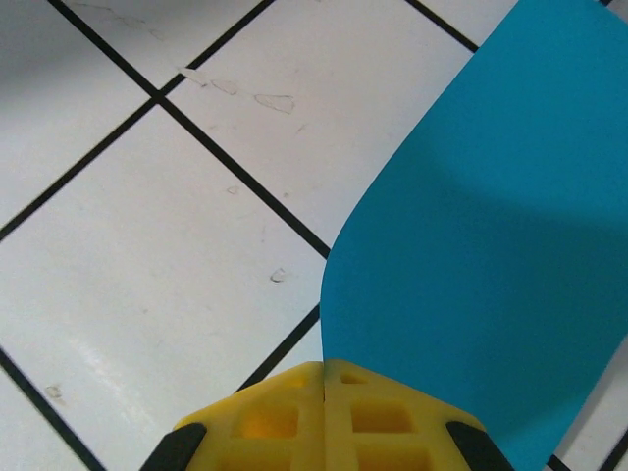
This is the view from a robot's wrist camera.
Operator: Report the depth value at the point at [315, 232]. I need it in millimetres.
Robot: 137 mm
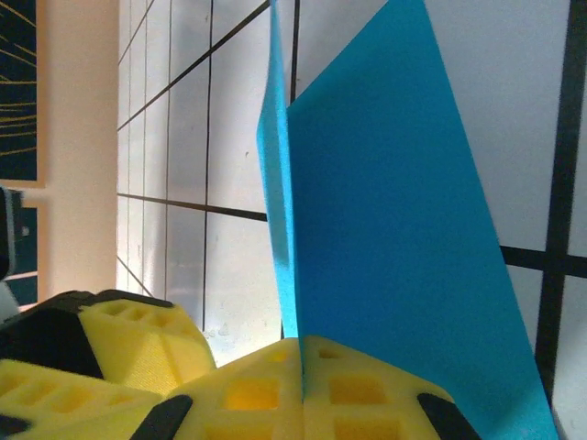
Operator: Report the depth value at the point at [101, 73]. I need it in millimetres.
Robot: 605 mm
